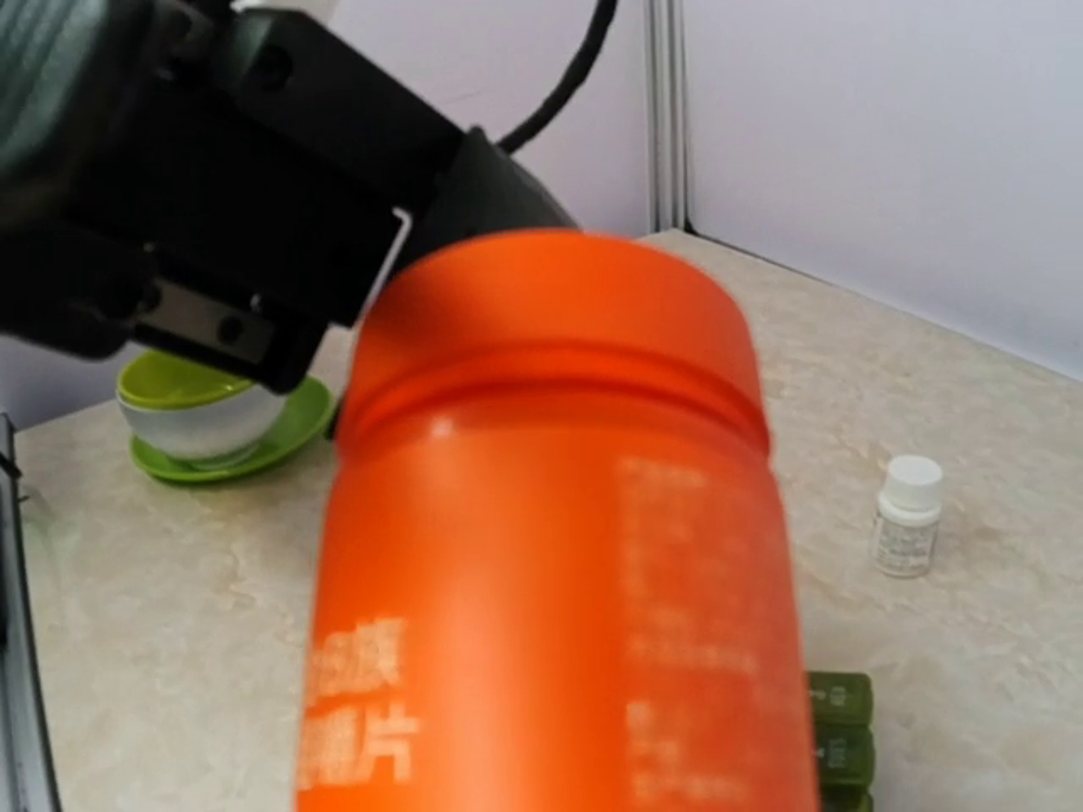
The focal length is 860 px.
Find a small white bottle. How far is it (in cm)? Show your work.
Pixel: (907, 506)
Opposite edges: (879, 511), (938, 521)
Size in pixels = sqrt((938 - 879)**2 + (521 - 511)**2) = 60 px
Actual size ~ 3.1 cm
Depth = focal length * actual size / size in pixels = 860 * 3.1 / 60 = 44.4 cm
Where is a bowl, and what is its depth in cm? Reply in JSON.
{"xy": [205, 415], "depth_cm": 52.1}
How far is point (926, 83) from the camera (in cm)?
66.8
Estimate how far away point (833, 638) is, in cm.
40.2
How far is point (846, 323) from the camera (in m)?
0.713
